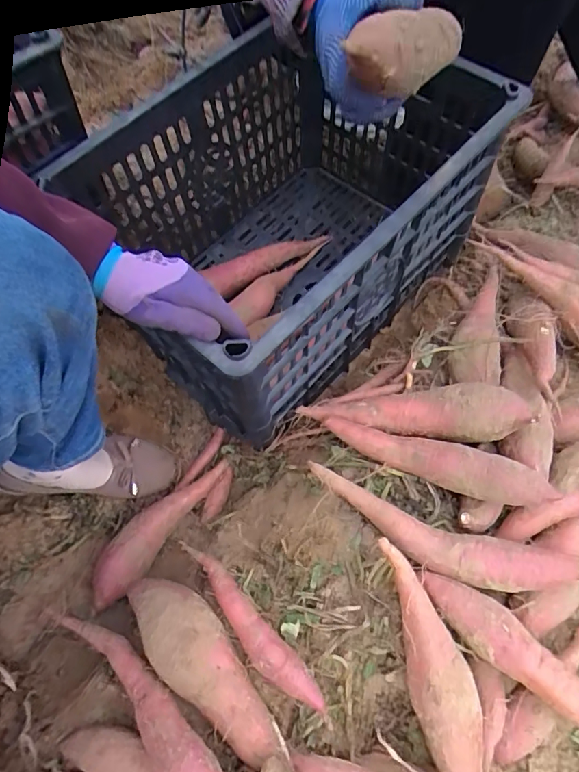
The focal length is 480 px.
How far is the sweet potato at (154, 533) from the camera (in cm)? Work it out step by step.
Endpoints: (222, 460), (95, 605)
Physical size: about 24.7 cm
Size in the image = sqrt((222 - 95)^2 + (605 - 460)^2) = 193 px
Depth = focal length * physical size / size in the image = 480 * 24.7 / 193 = 61.4 cm
